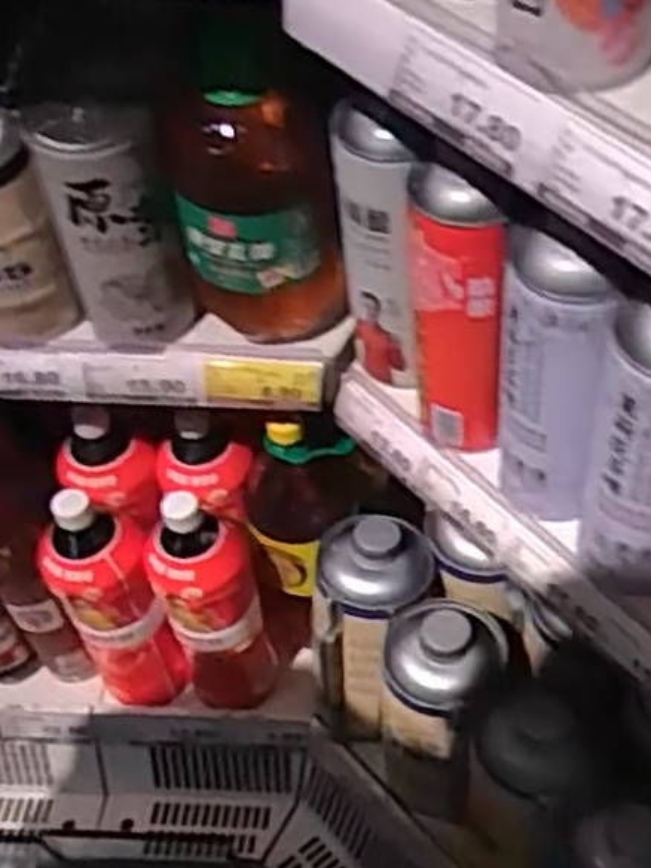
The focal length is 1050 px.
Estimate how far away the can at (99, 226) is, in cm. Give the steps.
Endpoints: (80, 104), (144, 348)
Physical span ≈ 18.7 cm
Span in the image = sqrt((144 - 80)^2 + (348 - 104)^2) = 252 px
Depth = focal length * physical span / span in the image = 1050 * 18.7 / 252 = 77.9 cm
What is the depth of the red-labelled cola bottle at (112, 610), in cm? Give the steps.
Endpoints: (55, 492), (175, 700)
Physical span ≈ 22.7 cm
Span in the image = sqrt((175 - 55)^2 + (700 - 492)^2) = 240 px
Depth = focal length * physical span / span in the image = 1050 * 22.7 / 240 = 99.3 cm
